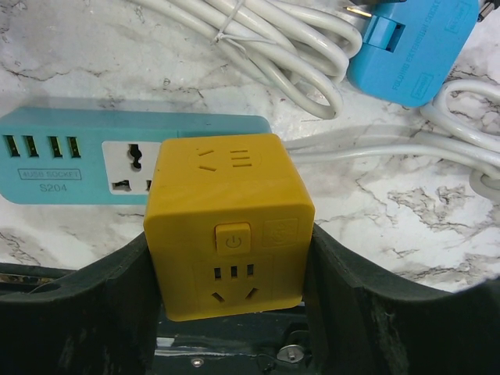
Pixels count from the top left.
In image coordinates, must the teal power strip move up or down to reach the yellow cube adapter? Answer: down
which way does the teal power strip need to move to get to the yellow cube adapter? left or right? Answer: right
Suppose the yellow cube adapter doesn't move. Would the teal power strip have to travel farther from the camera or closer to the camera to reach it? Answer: closer
